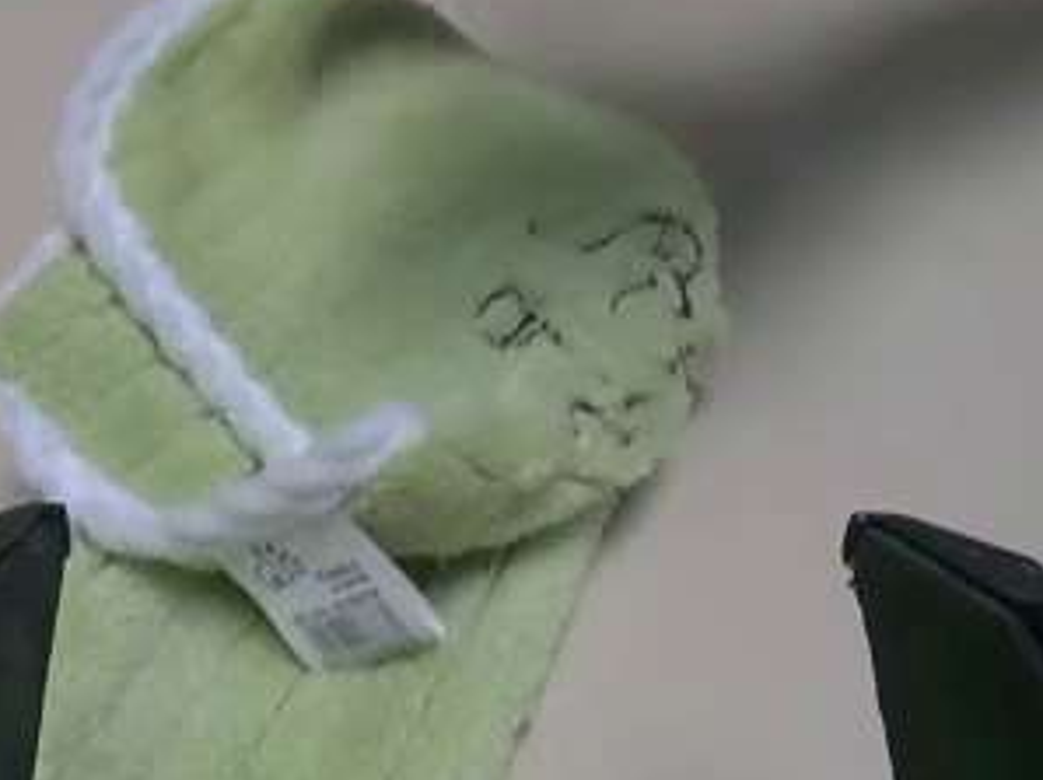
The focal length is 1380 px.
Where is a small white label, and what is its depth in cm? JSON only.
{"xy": [327, 585], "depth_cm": 22.2}
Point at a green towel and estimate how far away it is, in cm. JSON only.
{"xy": [449, 271], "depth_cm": 23.9}
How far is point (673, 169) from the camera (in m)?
0.251
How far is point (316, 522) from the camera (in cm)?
21.7
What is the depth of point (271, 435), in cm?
22.6
